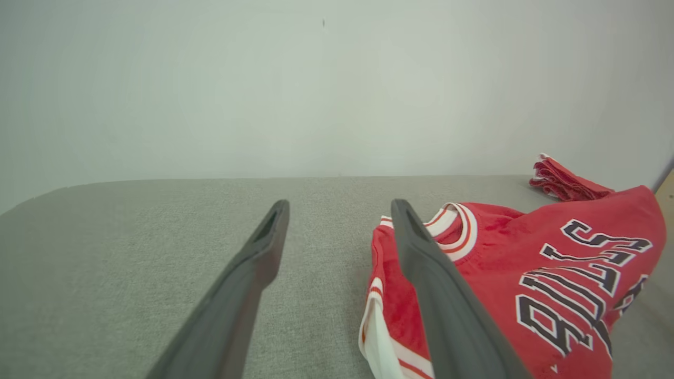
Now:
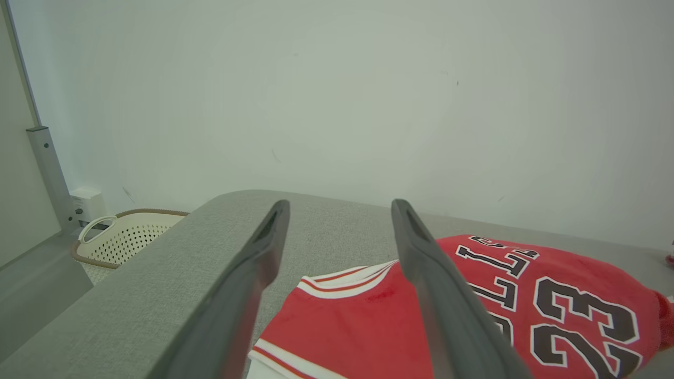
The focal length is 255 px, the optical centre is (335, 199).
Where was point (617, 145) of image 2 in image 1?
[483, 82]
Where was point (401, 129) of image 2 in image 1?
[269, 83]
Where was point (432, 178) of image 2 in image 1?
[317, 137]
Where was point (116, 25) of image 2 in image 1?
out of view
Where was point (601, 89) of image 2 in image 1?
[464, 25]
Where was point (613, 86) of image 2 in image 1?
[475, 21]
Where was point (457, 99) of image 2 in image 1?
[325, 42]
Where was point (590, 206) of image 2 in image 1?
[466, 145]
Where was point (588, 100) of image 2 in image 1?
[454, 37]
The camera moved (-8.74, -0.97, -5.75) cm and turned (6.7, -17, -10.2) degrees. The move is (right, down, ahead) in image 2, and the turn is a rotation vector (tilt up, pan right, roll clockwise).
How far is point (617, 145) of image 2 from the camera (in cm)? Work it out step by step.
In image 1: (483, 82)
Lens distortion: too large to triangulate
Depth ~ 52.2 cm
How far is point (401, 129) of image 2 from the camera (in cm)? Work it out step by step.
In image 1: (269, 83)
Lens distortion: small
Corrected for the turn = (269, 83) rotated by (-6.7, 17, 10.2) degrees = (364, 117)
Shift in x = 364 - 401 = -37 px
Pixels from centre = 364 - 335 = 29 px
Depth = (focal length * move right - pixels from centre * move ahead) / shift = (255 * (-8.74) - 29 * (-5.75)) / (-37) = (-2228.7 - (-166.75)) / (-37) = -2061.95 / (-37) = 55.7 cm
